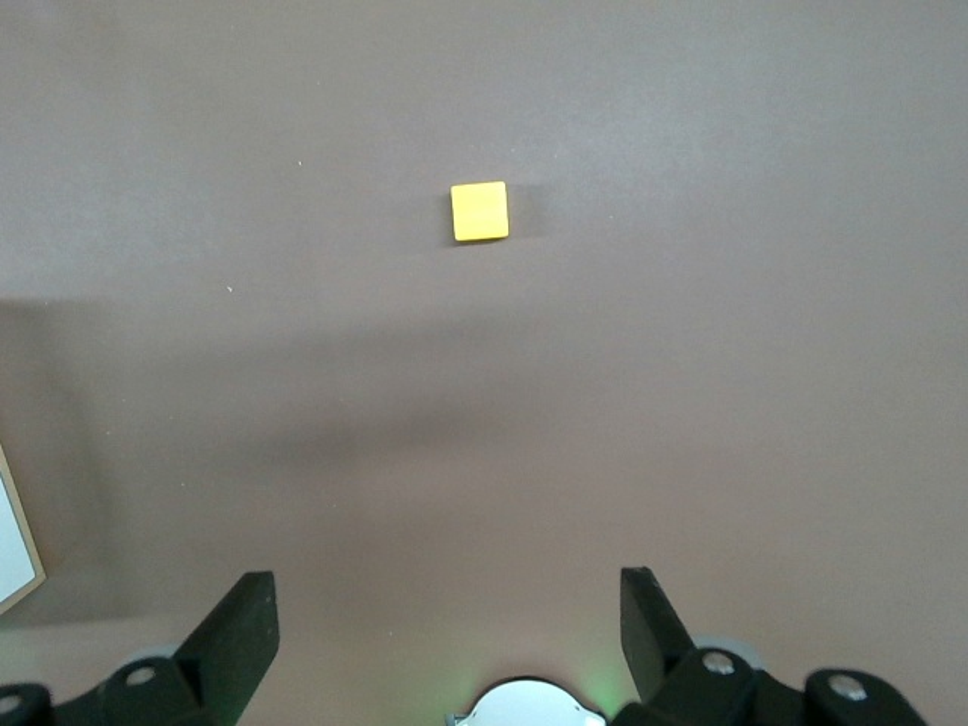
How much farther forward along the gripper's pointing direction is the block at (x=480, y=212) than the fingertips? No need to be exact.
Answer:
16 in ahead.
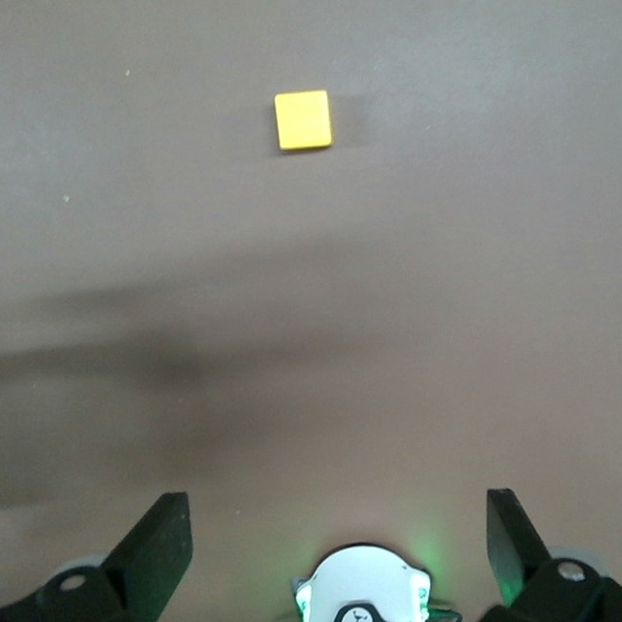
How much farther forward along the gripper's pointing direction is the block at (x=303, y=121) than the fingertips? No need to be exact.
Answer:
14 in ahead.
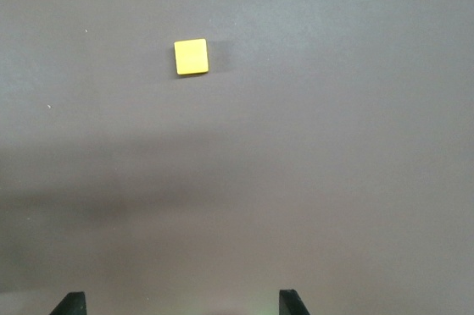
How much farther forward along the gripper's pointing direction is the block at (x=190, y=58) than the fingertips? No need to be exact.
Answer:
15 in ahead.
